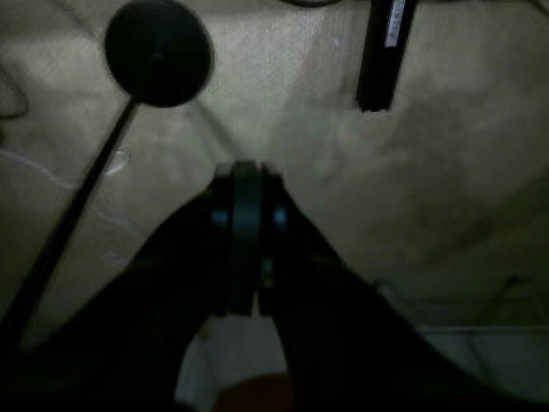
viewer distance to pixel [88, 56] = 11.9 in
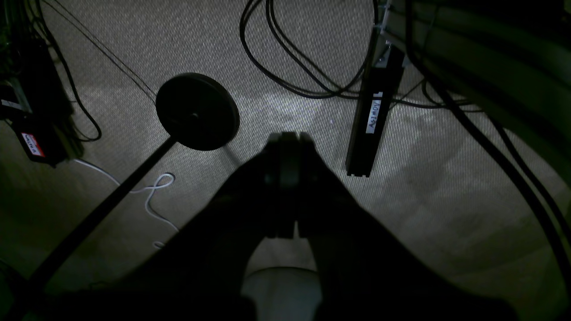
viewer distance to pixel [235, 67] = 15.2 in
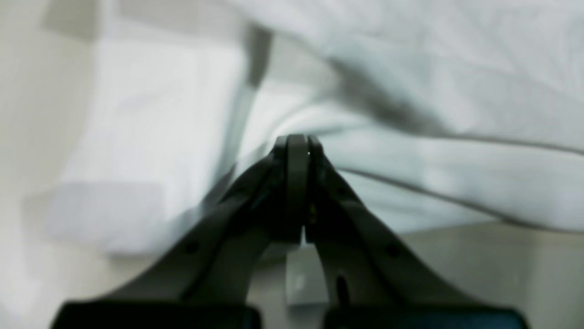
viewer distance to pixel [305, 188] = 3.9 in
